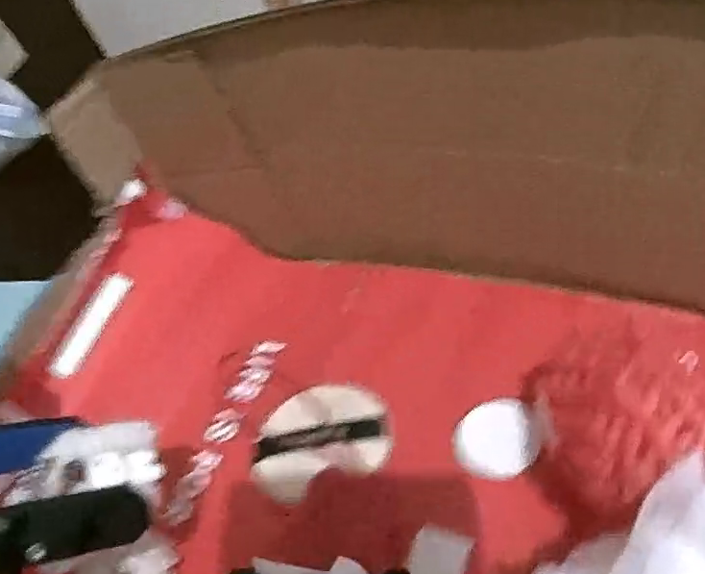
* **farther of the surface at column 387, row 486 and the surface at column 143, row 387:** The surface at column 143, row 387.
* **farther of the surface at column 82, row 212 and the surface at column 197, row 505:** The surface at column 82, row 212.
* **farther of the surface at column 677, row 76 and the surface at column 212, row 419:** The surface at column 212, row 419.
* **est. distance the surface at column 677, row 76 to the surface at column 9, row 237:** 139.0 centimetres.
* **camera-to-surface at column 9, row 237 distance:** 122.0 centimetres.
* **Distance (the surface at column 82, row 212, the surface at column 143, row 387):** 132.3 centimetres.
* **dist the surface at column 212, row 419 to the surface at column 197, row 505:** 4.2 centimetres.
